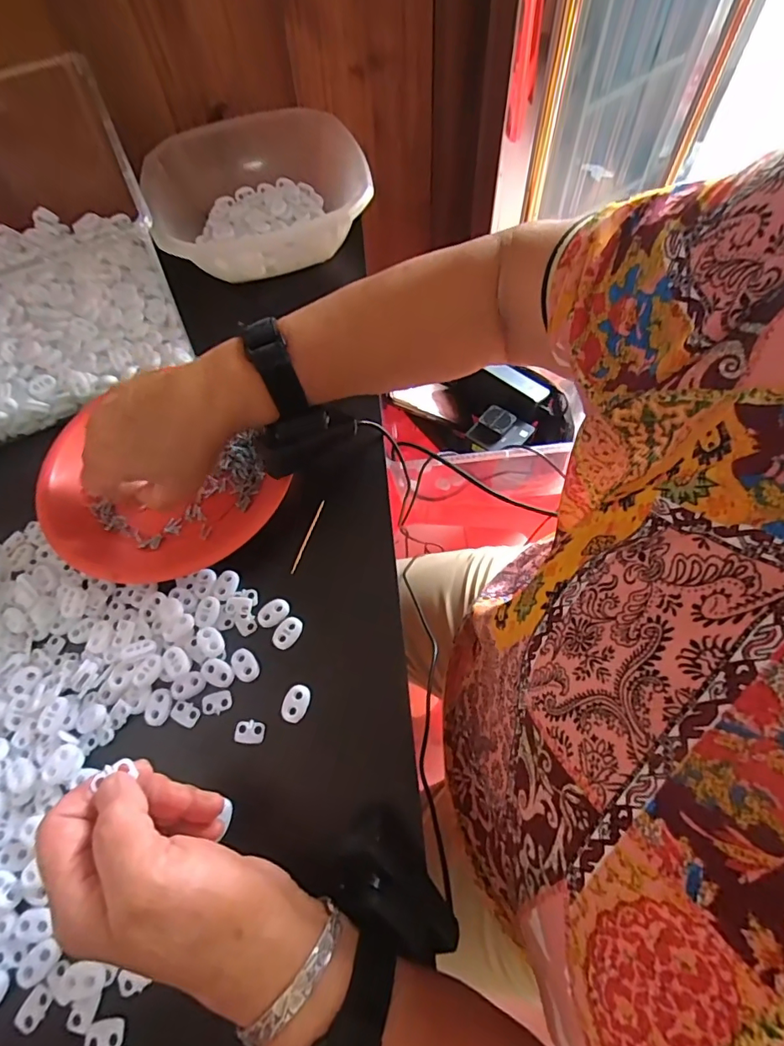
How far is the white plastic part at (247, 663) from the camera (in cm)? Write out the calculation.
Opposite edges: (237, 649), (252, 681)
Physical size: about 2.3 cm
Size in the image = sqrt((252 - 237)^2 + (681 - 649)^2) = 35 px
Focal length: about 490 px
Distance = focal length * physical size / size in the image = 490 * 2.3 / 35 = 32.2 cm
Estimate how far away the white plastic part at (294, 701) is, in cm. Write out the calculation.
Opposite edges: (303, 685), (287, 723)
Physical size: about 2.7 cm
Size in the image = sqrt((303 - 287)^2 + (723 - 685)^2) = 41 px
Distance = focal length * physical size / size in the image = 490 * 2.7 / 41 = 32.3 cm
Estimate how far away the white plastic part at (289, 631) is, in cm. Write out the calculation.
Opposite edges: (299, 619), (275, 647)
Physical size: about 2.5 cm
Size in the image = sqrt((299 - 275)^2 + (647 - 619)^2) = 37 px
Distance = focal length * physical size / size in the image = 490 * 2.5 / 37 = 33.1 cm
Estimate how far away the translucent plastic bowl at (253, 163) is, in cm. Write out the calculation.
Opposite edges: (140, 189), (374, 189)
Physical size: about 23.9 cm
Size in the image = 374 - 140 = 234 px
Distance = focal length * physical size / size in the image = 490 * 23.9 / 234 = 50.0 cm
